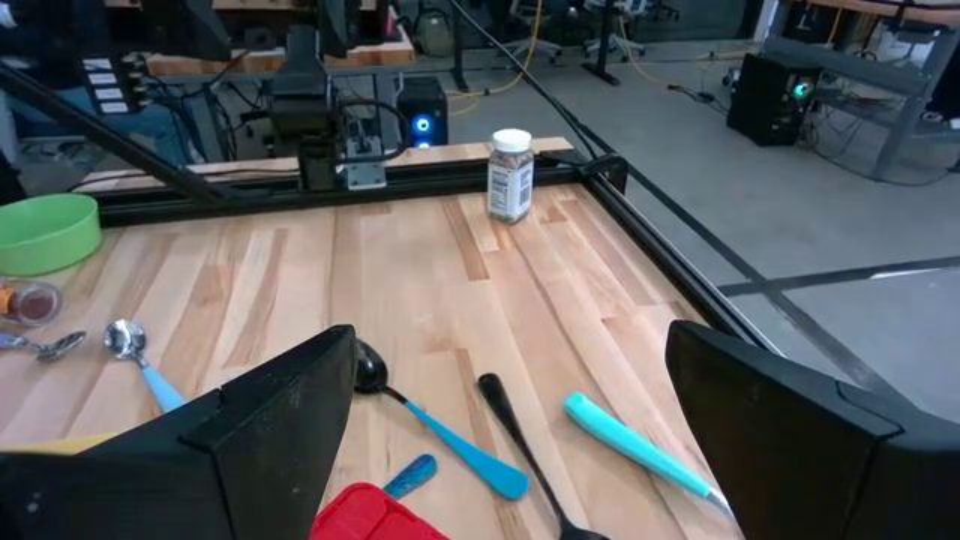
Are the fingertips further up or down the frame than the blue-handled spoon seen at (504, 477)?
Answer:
The fingertips are further up in the frame.
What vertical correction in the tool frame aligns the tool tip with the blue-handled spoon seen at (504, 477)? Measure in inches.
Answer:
The up/down move of the end effector in its own frame that lines it up with the blue-handled spoon seen at (504, 477) is 8 inches down.
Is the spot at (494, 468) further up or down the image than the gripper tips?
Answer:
In the image, the spot at (494, 468) appears further down.
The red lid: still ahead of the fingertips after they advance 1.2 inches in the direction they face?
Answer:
yes
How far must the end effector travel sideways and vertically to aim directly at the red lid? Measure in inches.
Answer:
The move is 2 inches left and 5 inches down.
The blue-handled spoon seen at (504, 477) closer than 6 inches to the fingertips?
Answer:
no
